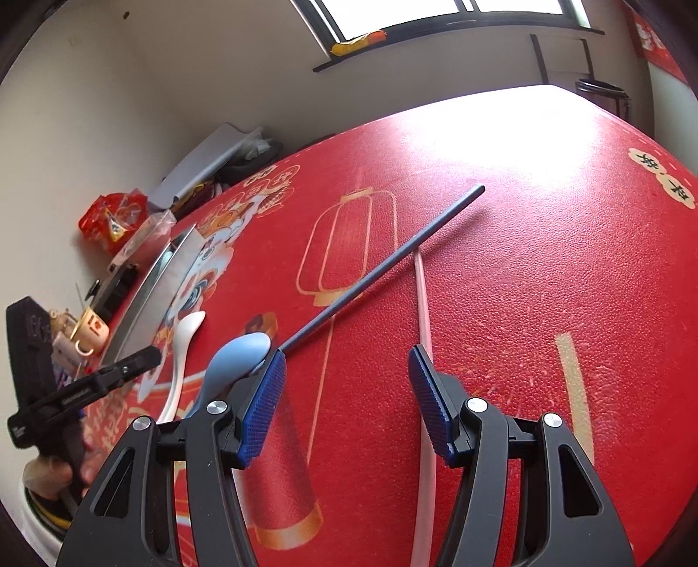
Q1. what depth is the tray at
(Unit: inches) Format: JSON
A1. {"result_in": 12.9}

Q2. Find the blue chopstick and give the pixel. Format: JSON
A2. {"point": [384, 266]}

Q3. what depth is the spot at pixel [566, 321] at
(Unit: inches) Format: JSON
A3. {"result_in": 4.0}

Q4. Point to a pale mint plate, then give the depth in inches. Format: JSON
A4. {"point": null, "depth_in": null}

